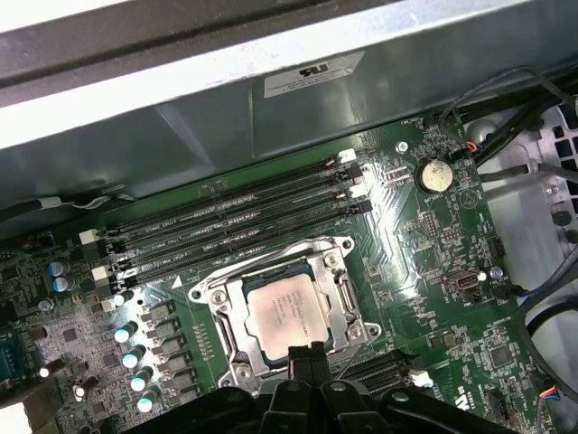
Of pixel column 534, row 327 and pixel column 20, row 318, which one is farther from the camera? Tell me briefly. Pixel column 534, row 327 sits farther back.
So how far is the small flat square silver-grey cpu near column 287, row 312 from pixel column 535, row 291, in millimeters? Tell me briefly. The distance is about 137 millimeters.
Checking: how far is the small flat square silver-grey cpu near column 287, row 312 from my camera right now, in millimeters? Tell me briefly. About 207 millimeters from the camera.
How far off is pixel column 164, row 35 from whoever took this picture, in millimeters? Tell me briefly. Estimated at 63 millimeters.
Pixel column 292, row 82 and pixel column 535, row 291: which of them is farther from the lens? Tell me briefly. Pixel column 535, row 291 is the more distant one.
